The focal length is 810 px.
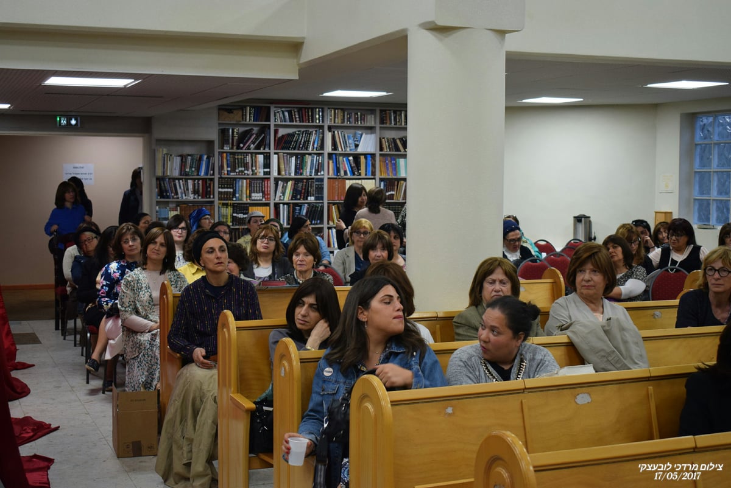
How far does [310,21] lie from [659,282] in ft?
11.7

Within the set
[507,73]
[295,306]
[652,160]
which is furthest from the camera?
[652,160]

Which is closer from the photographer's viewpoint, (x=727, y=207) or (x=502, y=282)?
(x=502, y=282)

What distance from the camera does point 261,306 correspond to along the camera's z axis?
5.35 meters

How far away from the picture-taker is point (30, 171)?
13.1 m

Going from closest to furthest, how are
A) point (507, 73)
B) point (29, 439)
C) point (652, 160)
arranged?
1. point (29, 439)
2. point (507, 73)
3. point (652, 160)

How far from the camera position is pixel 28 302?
11.7 meters

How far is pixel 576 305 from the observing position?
4391 mm

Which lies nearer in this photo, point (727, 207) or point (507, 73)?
point (507, 73)

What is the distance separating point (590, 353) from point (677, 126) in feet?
31.0

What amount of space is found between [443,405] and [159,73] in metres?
4.94

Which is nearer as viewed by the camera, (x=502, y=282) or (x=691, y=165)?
(x=502, y=282)

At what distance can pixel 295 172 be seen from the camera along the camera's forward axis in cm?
1188

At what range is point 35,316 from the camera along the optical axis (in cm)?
1051

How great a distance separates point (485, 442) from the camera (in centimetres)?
213

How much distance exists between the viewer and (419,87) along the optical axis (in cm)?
517

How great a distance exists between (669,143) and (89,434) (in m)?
9.86

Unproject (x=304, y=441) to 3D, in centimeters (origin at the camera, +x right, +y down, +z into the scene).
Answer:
(-23, 75, 306)

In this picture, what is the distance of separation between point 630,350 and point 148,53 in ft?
15.6

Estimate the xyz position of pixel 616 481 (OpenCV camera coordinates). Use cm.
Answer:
(68, 64, 219)

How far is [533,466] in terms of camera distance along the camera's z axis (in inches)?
81.1

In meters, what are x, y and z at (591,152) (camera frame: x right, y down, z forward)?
(3.55, -1.44, 12.78)

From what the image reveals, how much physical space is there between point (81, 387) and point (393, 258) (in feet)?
9.59
